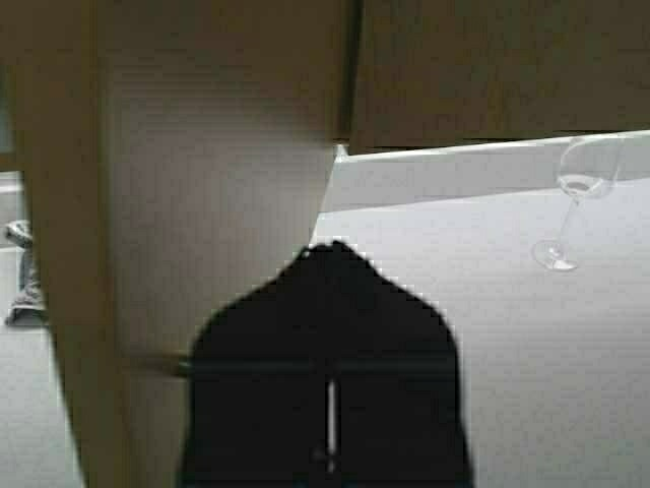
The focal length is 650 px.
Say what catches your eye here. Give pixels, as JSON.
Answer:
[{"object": "wine glass", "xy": [574, 203]}]

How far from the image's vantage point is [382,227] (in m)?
0.976
